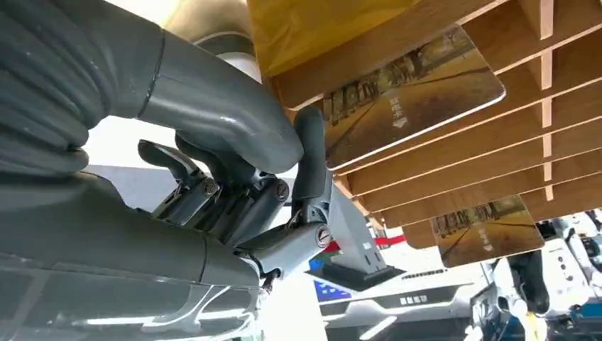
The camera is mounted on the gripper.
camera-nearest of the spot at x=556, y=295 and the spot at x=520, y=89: The spot at x=520, y=89
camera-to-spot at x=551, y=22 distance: 10.4 centimeters
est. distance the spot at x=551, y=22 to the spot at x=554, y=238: 213.2 centimeters
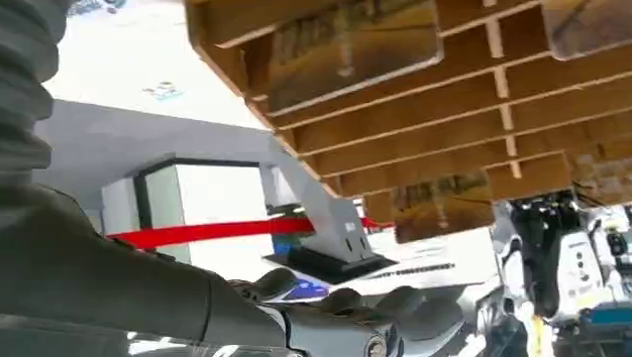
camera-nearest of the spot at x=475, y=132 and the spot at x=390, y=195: The spot at x=475, y=132
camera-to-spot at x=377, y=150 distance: 22.7 centimeters
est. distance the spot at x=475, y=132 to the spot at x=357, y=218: 144.9 centimeters
